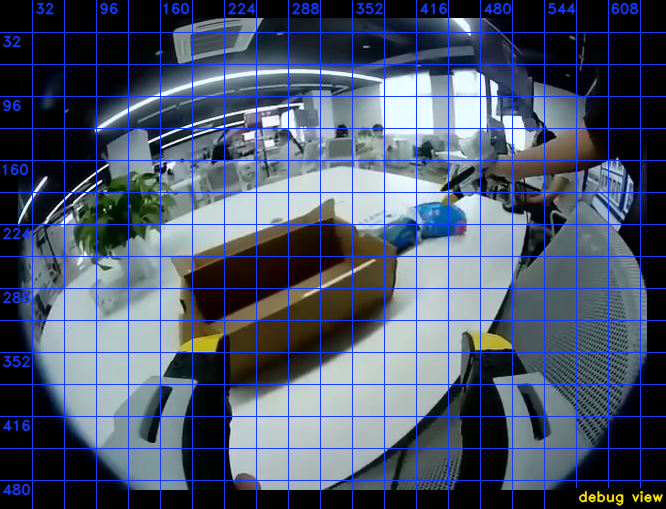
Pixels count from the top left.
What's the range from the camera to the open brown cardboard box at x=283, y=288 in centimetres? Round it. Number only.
35
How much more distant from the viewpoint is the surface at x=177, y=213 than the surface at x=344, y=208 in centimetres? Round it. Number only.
171
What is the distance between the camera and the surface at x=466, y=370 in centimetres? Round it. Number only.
7
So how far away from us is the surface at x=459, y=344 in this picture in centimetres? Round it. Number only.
22
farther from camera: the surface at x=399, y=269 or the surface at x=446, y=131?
surface at x=446, y=131
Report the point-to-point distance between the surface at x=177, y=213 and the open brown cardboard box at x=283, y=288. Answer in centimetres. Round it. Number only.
312
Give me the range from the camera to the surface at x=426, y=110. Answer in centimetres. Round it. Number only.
408
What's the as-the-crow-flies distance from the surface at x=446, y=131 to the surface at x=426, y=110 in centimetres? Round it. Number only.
76
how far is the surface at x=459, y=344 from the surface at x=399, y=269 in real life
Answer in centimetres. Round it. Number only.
18
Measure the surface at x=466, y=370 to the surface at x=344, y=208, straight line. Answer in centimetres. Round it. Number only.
61
